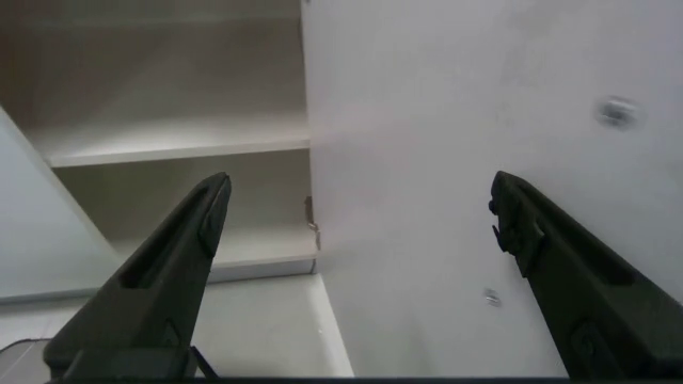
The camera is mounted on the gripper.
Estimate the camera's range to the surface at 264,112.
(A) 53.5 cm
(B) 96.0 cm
A
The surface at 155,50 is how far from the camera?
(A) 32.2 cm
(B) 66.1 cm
B
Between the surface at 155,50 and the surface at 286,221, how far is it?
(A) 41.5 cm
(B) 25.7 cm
A
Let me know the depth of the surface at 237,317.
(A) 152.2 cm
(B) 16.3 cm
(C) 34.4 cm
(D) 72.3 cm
D
